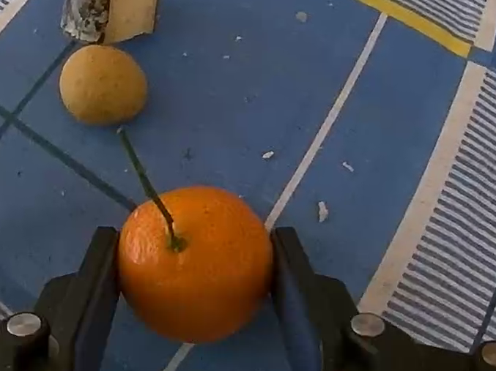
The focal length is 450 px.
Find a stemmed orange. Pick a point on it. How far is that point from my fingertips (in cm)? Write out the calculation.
Where the fingertips would meet: pixel (198, 243), depth ≈ 12.9 cm
Stemmed orange: pixel (197, 274), depth ≈ 9.6 cm
Forward = object depth − fingertip depth = 9.6 − 12.9 = -3.3 cm
Right of the fingertips ≈ 0.0 cm
Down from the fingertips ≈ -0.2 cm
Distance = √(forward² + right² + down²) = √((-3.3)² + 0.0² + (-0.2)²) = 3.3 cm
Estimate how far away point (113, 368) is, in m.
0.117
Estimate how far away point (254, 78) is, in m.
0.150
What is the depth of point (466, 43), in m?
0.145
